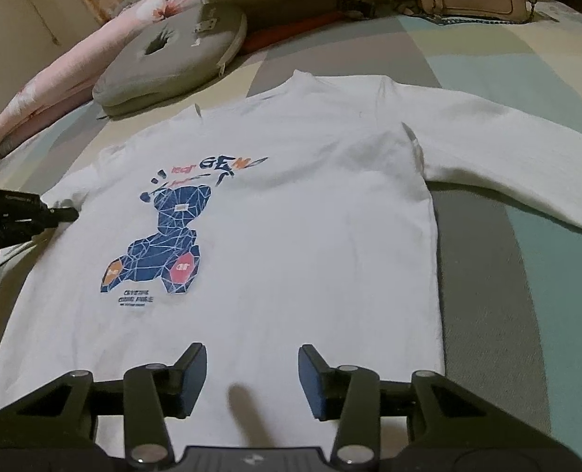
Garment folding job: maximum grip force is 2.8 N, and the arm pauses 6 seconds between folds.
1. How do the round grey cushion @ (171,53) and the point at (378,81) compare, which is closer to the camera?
The point at (378,81).
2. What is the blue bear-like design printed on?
The white garment
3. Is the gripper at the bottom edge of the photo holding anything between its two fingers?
No, its fingers are open with nothing gripped between them.
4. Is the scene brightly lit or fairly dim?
Fairly dim, with soft light
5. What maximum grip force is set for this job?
The maximum grip force is 2.8 N.
